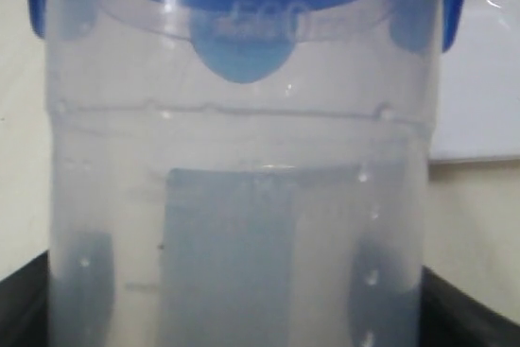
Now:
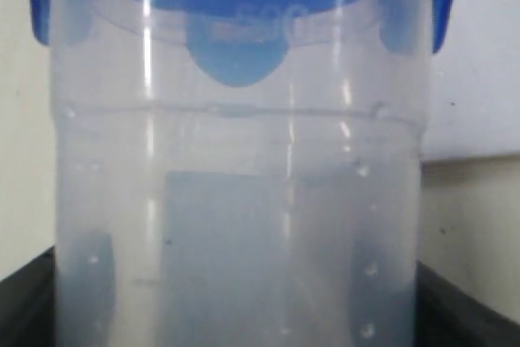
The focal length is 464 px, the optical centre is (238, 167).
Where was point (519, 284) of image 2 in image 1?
[429, 230]
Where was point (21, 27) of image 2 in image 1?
[16, 67]
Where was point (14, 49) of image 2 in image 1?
[5, 80]
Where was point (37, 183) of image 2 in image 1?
[7, 171]
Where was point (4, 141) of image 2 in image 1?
out of view
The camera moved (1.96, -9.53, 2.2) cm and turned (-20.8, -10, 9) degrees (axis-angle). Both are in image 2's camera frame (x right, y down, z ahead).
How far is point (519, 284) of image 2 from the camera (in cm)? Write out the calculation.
In image 1: (429, 230)
Lens distortion: small
Corrected for the turn = (429, 230) rotated by (20.8, 10, -9) degrees = (535, 15)
Parallax in y = 15 − 284 = -269 px
Pixels from centre = 15 − 167 = -152 px
Depth = (focal length × move down − pixels from centre × move ahead) ÷ parallax = (464 × (-9.53) − (-152) × 2.2) ÷ (-269) = (-4421.92 − (-334.4)) ÷ (-269) = -4087.52 ÷ (-269) = 15.2 cm
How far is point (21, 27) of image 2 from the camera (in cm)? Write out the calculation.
In image 1: (16, 67)
Lens distortion: small
Corrected for the turn = (16, 67) rotated by (20.8, 10, -9) degrees = (59, -83)
Parallax in y = -83 − 27 = -110 px
Pixels from centre = -83 − 167 = -250 px
Depth = (focal length × move down − pixels from centre × move ahead) ÷ parallax = (464 × (-9.53) − (-250) × 2.2) ÷ (-110) = (-4421.92 − (-550)) ÷ (-110) = -3871.92 ÷ (-110) = 35.2 cm
